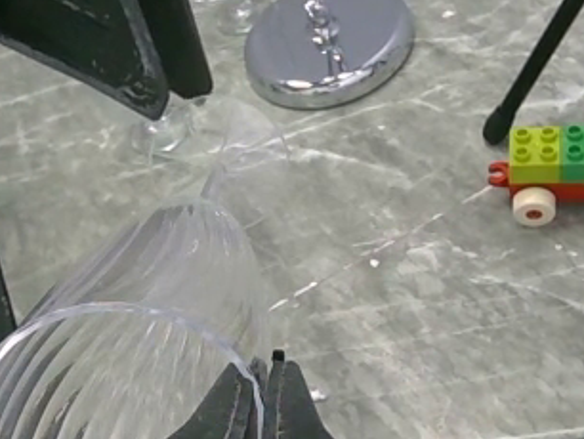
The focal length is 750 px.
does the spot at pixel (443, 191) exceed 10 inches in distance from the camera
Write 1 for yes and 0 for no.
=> 1
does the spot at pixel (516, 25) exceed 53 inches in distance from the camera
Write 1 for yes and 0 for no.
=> 0
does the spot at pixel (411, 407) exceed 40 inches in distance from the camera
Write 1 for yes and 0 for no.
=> 0
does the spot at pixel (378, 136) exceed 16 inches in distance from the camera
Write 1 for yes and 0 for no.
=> 1
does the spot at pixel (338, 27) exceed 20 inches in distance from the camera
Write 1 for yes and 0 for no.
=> 1
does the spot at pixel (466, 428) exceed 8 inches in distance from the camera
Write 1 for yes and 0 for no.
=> 1
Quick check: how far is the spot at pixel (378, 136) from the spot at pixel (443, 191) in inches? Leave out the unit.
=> 3.1
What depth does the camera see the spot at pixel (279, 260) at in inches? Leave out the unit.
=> 21.4
